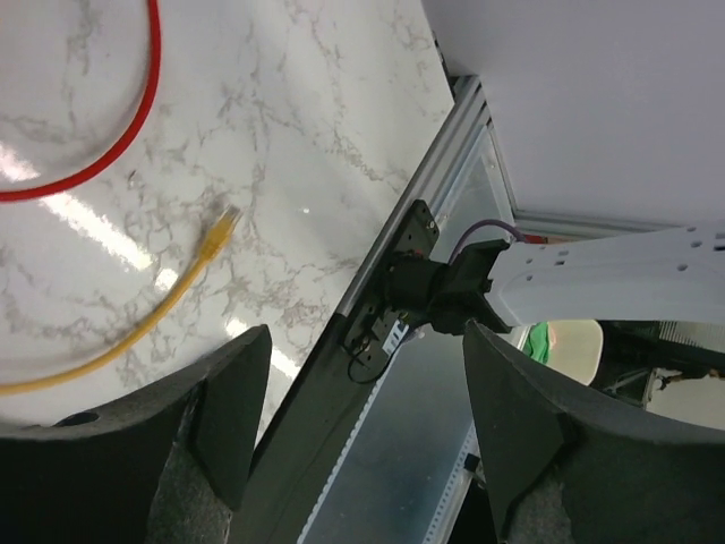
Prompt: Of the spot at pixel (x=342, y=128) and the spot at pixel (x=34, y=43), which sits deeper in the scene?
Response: The spot at pixel (x=342, y=128)

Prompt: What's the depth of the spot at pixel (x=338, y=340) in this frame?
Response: About 18.1 in

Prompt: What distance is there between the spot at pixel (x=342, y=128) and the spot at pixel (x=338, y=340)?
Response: About 8.3 in

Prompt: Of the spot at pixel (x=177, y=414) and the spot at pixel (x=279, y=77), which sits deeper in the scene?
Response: The spot at pixel (x=279, y=77)

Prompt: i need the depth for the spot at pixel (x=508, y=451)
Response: About 3.9 in

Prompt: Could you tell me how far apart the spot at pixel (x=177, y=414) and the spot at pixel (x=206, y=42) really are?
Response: About 11.6 in

